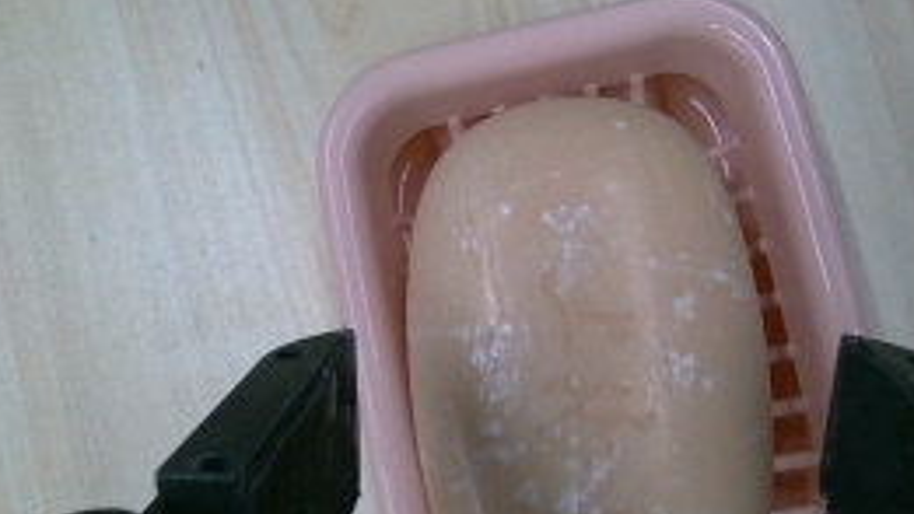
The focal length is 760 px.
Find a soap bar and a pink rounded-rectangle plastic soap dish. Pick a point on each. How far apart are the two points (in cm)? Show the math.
Soap bar: at (586, 333), depth ≈ 11.6 cm
Pink rounded-rectangle plastic soap dish: at (674, 54), depth ≈ 13.3 cm
Gap across the image ≈ 5.2 cm
Depth gap = 13.3 − 11.6 = 1.7 cm
Distance = √(gap across the image² + depth gap²) = √(5.2² + 1.7²) = 5.5 cm
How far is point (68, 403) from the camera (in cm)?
16.5
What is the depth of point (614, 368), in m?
0.116
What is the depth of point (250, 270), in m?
0.165
